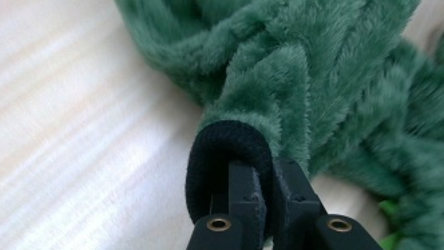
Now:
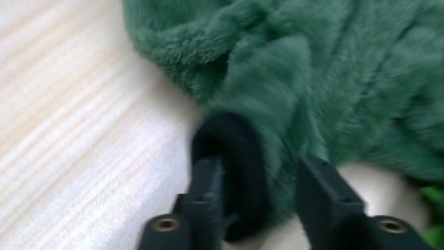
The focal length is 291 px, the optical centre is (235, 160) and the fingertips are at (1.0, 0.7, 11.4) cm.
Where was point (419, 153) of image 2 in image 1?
[378, 172]
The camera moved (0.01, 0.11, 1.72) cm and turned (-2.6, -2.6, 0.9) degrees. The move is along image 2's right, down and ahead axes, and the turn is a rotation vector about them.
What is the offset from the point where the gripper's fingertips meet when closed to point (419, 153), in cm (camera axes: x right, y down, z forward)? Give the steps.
In image 1: (378, 172)
Lens distortion: small
Without the rotation = (378, 172) rotated by (2.6, 2.6, -0.9) degrees = (395, 157)
Disparity in x = 395 - 419 = -24 px
Pixels from centre = 395 - 235 = 160 px
Depth = (focal length · move right - pixels from centre · move ahead) / disparity = (291 · 0.01 - 160 · 1.72) / (-24) = (2.91 - 275.2) / (-24) = -272.29 / (-24) = 11.3 cm
Right of the camera = (x - centre x) · depth / focal length = (419 - 235) · 11.3 / 291 = 7.1 cm
Down from the camera = (y - centre y) · depth / focal length = (153 - 160) · 11.3 / 291 = -0.3 cm
From the fingertips = (right, down, depth) - fingertips = (7.1, -0.3, 11.3) - (1.0, 0.7, 11.4) = (6.1, -1.0, -0.1) cm
Between the fingers? no
